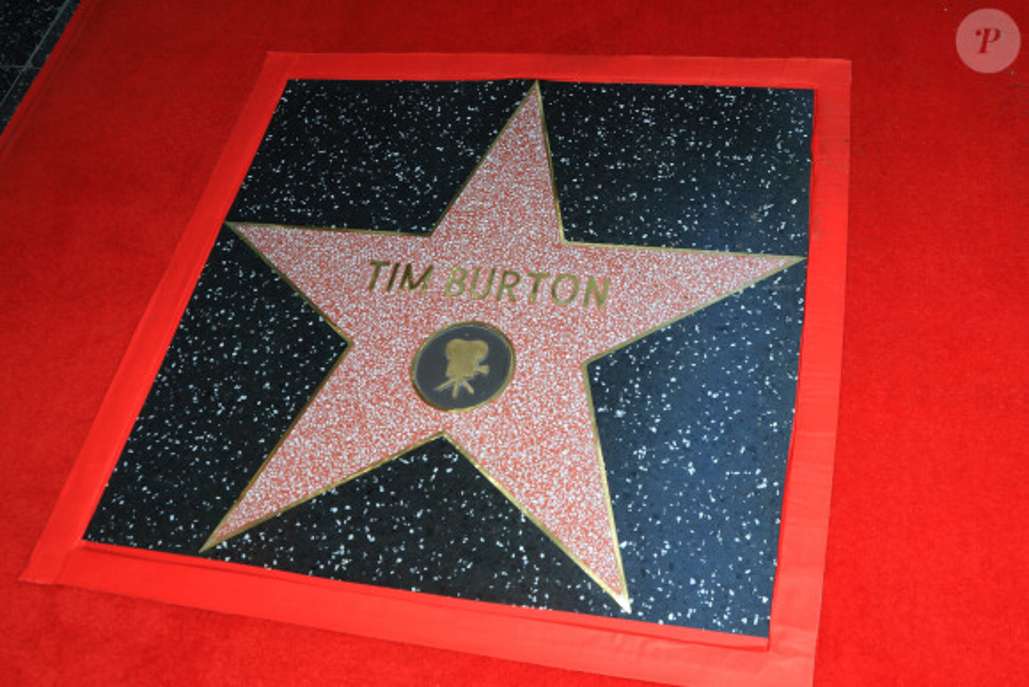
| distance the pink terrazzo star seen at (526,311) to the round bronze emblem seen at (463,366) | 0.11 meters |
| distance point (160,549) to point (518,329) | 0.55 meters |
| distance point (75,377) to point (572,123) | 0.81 meters |
